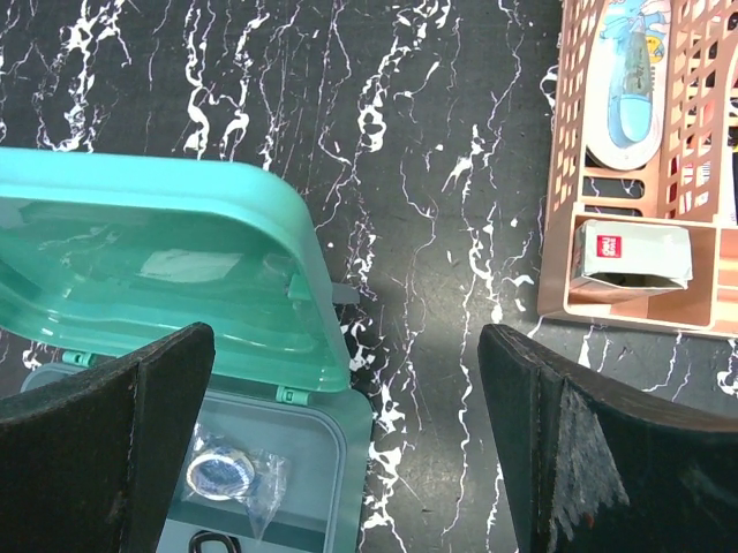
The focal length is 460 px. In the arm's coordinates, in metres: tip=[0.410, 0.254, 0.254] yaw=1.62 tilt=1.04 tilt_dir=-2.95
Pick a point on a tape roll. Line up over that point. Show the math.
Tape roll: pixel (221, 471)
Where the gripper would land: (415, 340)
Gap right in the picture: about -0.106 m
Gap up in the picture: about -0.080 m
Picture right, in the arm's axes = (cos(yaw), sin(yaw)) = (cos(1.62), sin(1.62)) = (-0.049, 0.999)
Picture up, in the arm's axes = (-sin(yaw), cos(yaw)) = (-0.999, -0.049)
Move = gap right * picture right + gap up * picture up = -0.106 * (-0.049, 0.999) + (-0.080) * (-0.999, -0.049) = (0.085, -0.102) m
Goal = tip + move = (0.410, 0.254) + (0.085, -0.102) = (0.495, 0.152) m
Distance to move = sqrt(0.085^2 + (-0.102)^2) = 0.133 m
Lined up before moving (within 0.02 m)? 0.133 >= 0.02, so no
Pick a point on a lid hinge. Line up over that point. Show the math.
Lid hinge: pixel (285, 394)
Where the gripper would land: (415, 340)
Gap right in the picture: about -0.062 m
Gap up in the picture: about -0.032 m
Picture right, in the arm's axes = (cos(yaw), sin(yaw)) = (cos(1.62), sin(1.62)) = (-0.049, 0.999)
Picture up, in the arm's axes = (-sin(yaw), cos(yaw)) = (-0.999, -0.049)
Move = gap right * picture right + gap up * picture up = -0.062 * (-0.049, 0.999) + (-0.032) * (-0.999, -0.049) = (0.035, -0.060) m
Goal = tip + move = (0.410, 0.254) + (0.035, -0.060) = (0.445, 0.194) m
Distance to move = sqrt(0.035^2 + (-0.060)^2) = 0.069 m
Lined up before moving (within 0.02 m)? 0.069 >= 0.02, so no
